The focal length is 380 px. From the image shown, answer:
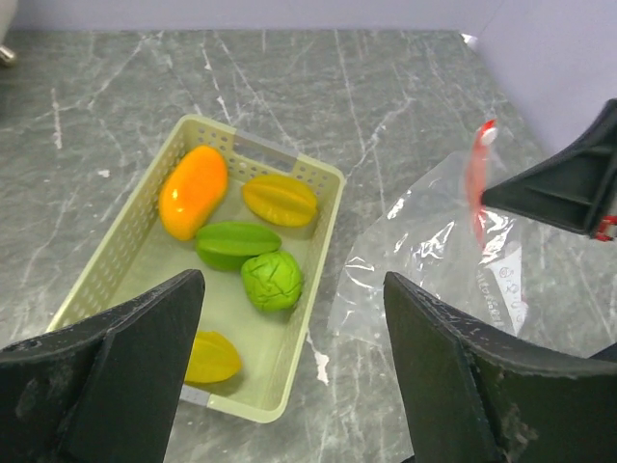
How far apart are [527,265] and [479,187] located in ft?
1.11

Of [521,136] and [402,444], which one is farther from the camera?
[521,136]

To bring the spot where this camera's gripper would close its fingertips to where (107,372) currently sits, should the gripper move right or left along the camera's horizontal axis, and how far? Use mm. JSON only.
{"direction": "left", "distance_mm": 49}

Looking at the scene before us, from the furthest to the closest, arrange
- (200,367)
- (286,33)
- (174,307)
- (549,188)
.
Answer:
1. (286,33)
2. (200,367)
3. (549,188)
4. (174,307)

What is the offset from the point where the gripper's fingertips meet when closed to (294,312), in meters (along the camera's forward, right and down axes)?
(0.269, -0.016, 0.068)

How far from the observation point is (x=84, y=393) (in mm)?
80

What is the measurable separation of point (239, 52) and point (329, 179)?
0.33m

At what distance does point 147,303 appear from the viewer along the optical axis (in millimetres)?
111

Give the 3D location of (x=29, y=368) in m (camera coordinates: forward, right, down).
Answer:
(0.064, -0.048, 0.023)

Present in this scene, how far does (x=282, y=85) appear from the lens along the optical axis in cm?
62.9

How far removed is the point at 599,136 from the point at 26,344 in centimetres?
34.3

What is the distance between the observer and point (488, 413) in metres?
0.07

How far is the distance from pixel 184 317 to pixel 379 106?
2.008 feet

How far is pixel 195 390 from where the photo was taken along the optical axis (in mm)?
313

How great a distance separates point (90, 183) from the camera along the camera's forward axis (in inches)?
18.12

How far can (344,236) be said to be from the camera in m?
0.52

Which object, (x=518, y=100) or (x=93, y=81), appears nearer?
(x=93, y=81)

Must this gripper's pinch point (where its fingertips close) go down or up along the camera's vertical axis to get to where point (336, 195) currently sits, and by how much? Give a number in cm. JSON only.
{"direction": "up", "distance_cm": 6.4}

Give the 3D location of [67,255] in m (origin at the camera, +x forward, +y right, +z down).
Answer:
(0.415, -0.267, 0.023)

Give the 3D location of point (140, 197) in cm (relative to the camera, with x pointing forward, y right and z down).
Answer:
(38.9, -17.3, -3.8)

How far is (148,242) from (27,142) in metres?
0.20

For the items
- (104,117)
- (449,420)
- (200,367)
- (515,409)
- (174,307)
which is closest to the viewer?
(515,409)

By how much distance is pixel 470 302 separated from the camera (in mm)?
508

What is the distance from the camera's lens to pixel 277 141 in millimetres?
569

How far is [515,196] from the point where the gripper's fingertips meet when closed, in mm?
244

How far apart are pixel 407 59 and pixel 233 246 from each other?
57.6 centimetres

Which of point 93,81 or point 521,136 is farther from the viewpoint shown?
point 521,136
